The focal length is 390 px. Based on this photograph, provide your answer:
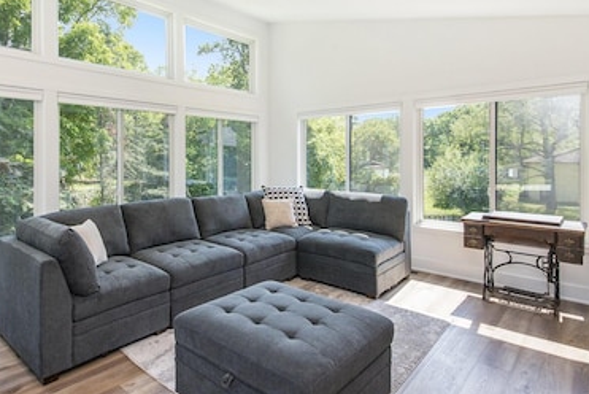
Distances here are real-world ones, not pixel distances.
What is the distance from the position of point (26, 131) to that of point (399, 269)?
395 cm

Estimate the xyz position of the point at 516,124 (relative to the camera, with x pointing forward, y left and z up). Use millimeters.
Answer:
(4437, -2152, 766)

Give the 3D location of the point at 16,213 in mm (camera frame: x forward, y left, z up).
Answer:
(3139, 2541, -163)

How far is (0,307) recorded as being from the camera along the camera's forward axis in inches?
100.0

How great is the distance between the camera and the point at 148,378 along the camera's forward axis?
2.38m

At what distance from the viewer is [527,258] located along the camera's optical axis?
4473 millimetres

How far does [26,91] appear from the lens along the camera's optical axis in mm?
3007

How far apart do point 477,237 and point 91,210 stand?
357 cm

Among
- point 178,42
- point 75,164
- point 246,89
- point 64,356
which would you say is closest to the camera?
point 64,356

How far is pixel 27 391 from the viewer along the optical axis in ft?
6.93

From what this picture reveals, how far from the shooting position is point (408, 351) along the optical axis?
3.04 metres

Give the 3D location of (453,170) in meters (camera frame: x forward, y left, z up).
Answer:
(4.83, -1.69, 0.33)

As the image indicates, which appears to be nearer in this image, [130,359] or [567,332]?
[130,359]

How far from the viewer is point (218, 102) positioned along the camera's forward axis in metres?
5.04

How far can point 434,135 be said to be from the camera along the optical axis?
488cm

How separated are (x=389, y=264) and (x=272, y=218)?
53.5 inches

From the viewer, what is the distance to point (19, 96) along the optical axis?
2966 millimetres

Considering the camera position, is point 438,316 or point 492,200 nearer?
point 438,316

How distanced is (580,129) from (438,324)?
2303 millimetres

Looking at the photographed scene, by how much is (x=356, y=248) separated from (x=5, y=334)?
3049 millimetres

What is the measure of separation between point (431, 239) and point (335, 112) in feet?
6.37

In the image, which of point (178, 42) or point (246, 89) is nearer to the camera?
point (178, 42)

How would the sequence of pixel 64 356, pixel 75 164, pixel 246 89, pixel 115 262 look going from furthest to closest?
pixel 246 89 → pixel 75 164 → pixel 115 262 → pixel 64 356
